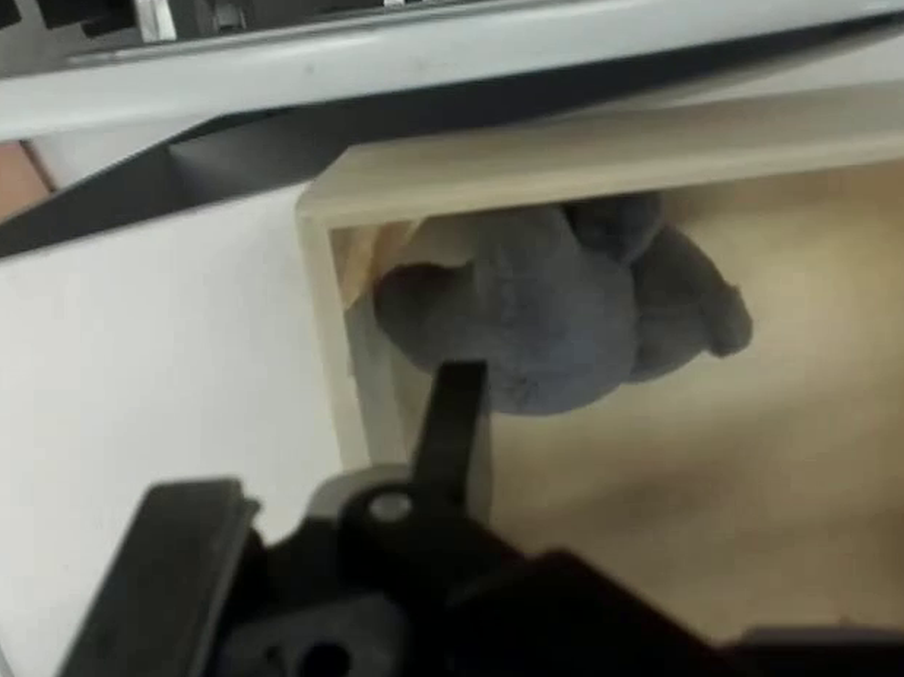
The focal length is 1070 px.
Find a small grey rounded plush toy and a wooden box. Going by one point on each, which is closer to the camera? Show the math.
Small grey rounded plush toy: pixel (590, 301), depth ≈ 17.5 cm
Wooden box: pixel (818, 483), depth ≈ 23.7 cm
Comparison: 17.5 < 23.7
Closer: small grey rounded plush toy
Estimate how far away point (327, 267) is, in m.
0.16
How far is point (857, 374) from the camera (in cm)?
23.1
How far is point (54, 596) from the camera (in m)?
0.24
